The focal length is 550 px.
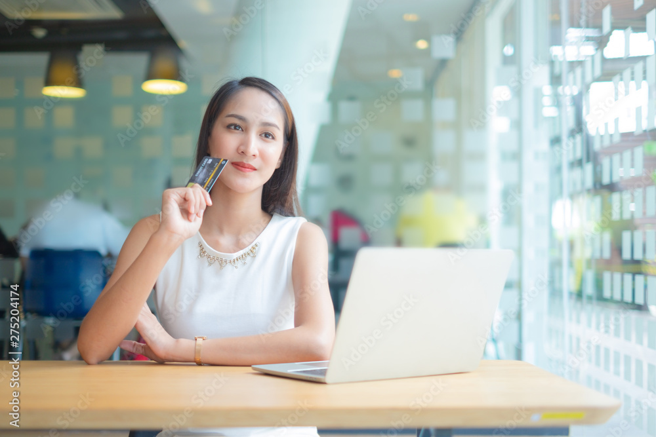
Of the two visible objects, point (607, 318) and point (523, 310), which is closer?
point (607, 318)

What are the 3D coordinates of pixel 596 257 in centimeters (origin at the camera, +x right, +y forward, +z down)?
(134, 275, 19)

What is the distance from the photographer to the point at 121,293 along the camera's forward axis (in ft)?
3.89

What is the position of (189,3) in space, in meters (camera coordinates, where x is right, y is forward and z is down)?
(-0.81, 3.24, -1.26)

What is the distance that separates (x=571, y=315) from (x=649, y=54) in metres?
1.42

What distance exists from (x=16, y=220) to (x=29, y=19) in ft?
3.96

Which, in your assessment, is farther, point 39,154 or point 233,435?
point 39,154

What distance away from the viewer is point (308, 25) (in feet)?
10.5

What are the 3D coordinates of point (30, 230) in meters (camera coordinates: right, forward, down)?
(-1.73, 3.21, 0.07)

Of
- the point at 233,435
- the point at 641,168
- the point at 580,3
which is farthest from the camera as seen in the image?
the point at 580,3

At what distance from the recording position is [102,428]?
2.43 ft

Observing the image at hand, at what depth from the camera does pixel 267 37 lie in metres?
3.16

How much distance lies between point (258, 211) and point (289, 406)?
0.97m

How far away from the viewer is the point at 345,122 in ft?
10.4

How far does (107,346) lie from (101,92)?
95.9 inches

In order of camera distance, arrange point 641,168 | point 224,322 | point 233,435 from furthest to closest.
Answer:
point 641,168
point 224,322
point 233,435

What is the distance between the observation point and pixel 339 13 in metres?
3.25

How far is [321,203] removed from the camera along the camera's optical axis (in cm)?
318

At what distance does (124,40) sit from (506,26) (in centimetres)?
227

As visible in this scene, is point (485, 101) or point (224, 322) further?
point (485, 101)

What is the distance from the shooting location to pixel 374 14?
3242 mm

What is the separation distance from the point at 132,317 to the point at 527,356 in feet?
8.82

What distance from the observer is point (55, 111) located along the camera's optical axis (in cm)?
322
